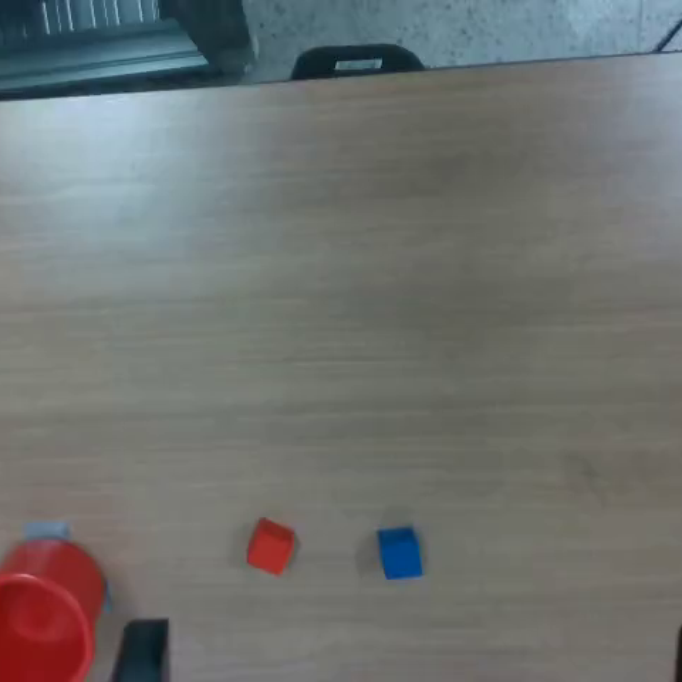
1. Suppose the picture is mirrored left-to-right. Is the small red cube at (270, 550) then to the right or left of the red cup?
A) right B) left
B
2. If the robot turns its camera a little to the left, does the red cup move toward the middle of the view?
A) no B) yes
B
